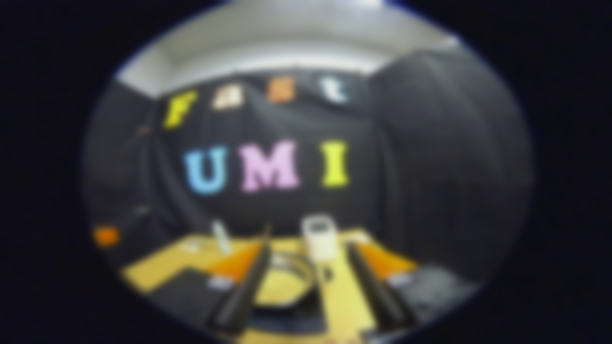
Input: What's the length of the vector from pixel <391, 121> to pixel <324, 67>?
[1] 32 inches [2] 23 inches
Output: [1]
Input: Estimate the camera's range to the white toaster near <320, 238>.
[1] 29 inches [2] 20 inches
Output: [2]
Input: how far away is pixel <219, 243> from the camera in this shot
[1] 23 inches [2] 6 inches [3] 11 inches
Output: [1]
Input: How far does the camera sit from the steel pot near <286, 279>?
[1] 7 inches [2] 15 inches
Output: [2]
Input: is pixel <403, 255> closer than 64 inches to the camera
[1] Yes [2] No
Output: [1]
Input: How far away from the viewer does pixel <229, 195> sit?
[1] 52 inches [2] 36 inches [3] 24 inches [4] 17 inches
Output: [2]
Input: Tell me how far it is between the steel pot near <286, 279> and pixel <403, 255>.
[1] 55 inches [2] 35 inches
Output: [2]
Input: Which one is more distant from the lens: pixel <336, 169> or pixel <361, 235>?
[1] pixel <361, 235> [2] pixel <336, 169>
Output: [2]
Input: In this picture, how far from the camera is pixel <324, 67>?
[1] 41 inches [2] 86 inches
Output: [1]
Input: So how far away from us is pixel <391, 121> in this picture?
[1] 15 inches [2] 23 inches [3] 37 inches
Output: [3]
